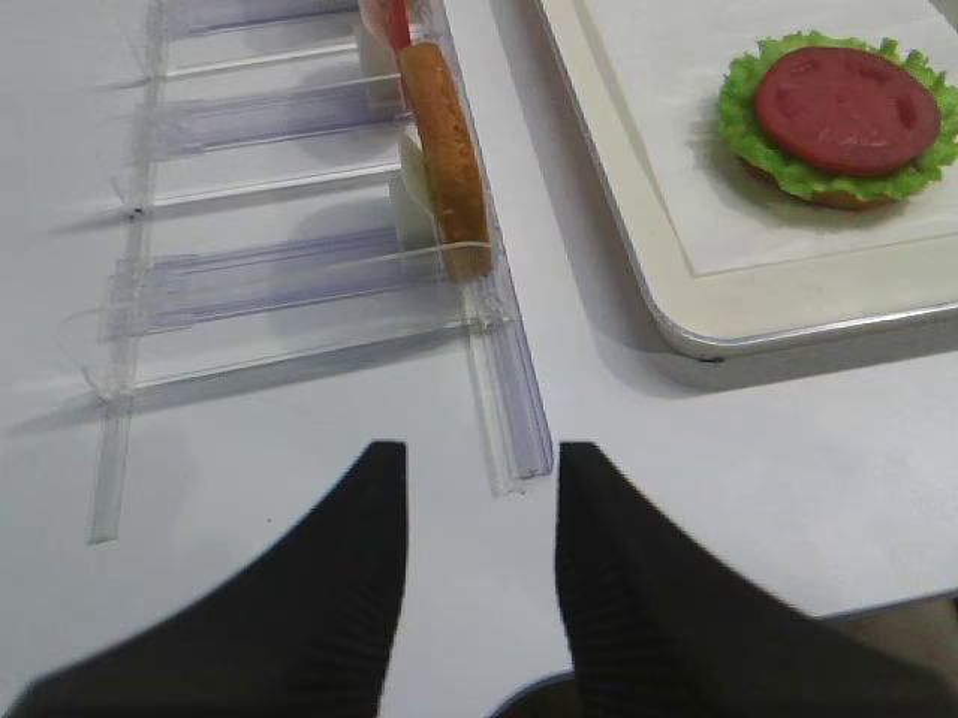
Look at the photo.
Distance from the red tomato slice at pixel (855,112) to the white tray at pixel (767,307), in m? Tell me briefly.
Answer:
Looks like 0.109 m.
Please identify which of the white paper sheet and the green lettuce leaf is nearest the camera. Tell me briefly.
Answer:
Looks like the green lettuce leaf.
